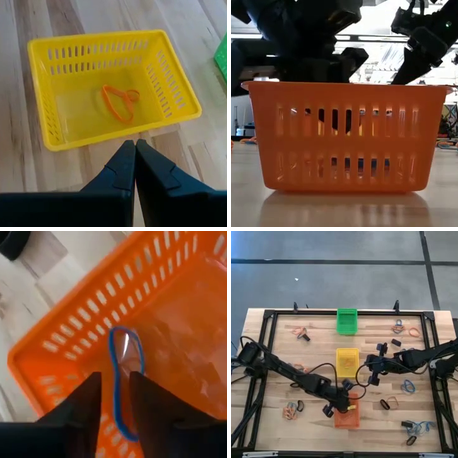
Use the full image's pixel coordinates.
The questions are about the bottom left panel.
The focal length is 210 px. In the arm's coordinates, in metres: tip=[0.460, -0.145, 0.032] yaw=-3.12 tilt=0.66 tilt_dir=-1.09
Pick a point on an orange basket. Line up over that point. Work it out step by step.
Orange basket: pixel (224, 338)
Going straight down, the gripper lands at: (130, 384)
Error right in the picture: about 0.061 m
Error up in the picture: about 0.028 m
Picture right, in the arm's axes = (cos(yaw), sin(yaw)) = (cos(-3.12), sin(-3.12)) = (-1.000, -0.022)
Picture up, in the arm's axes = (-sin(yaw), cos(yaw)) = (0.022, -1.000)
Move = error right * picture right + error up * picture up = 0.061 * (-1.000, -0.022) + 0.028 * (0.022, -1.000) = (-0.060, -0.029) m
Goal = tip + move = (0.460, -0.145) + (-0.060, -0.029) = (0.400, -0.174) m
Distance to move = sqrt((-0.060)^2 + (-0.029)^2) = 0.067 m
Lined up before the move (within 0.02 m)? 0.067 >= 0.02, so no
